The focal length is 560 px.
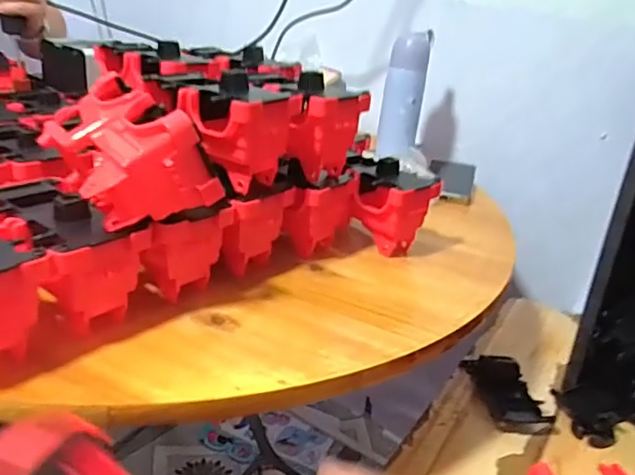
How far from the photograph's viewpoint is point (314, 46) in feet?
3.879

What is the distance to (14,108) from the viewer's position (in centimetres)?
72.4

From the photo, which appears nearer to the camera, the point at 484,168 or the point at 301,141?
the point at 301,141

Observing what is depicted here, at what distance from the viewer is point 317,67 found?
1.198 metres

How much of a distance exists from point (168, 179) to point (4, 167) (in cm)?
22.3

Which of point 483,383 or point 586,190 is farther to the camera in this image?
point 586,190

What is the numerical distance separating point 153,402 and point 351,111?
0.323m

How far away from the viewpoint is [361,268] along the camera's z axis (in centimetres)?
61.3

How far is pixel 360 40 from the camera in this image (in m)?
1.139

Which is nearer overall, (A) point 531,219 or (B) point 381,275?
(B) point 381,275

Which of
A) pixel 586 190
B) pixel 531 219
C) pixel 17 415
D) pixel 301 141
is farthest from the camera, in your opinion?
pixel 531 219

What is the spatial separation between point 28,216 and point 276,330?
8.64 inches

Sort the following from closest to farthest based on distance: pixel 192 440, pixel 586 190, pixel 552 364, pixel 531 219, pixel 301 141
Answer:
1. pixel 301 141
2. pixel 552 364
3. pixel 586 190
4. pixel 531 219
5. pixel 192 440

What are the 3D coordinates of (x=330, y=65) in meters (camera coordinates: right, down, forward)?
(0.028, -0.366, 1.185)

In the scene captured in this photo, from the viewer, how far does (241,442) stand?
130.1 cm

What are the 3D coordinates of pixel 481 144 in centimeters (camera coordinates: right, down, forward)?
(33.0, -18.7, 112.9)

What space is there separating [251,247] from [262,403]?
0.584 feet

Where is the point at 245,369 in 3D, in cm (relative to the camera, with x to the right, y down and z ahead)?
(-5.6, 10.3, 43.7)

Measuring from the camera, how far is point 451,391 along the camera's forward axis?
723 millimetres

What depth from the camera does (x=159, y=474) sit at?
120.0 centimetres

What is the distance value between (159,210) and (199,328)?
11.0 cm

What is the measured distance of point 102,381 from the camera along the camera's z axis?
0.403m

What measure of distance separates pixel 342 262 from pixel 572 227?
604 millimetres
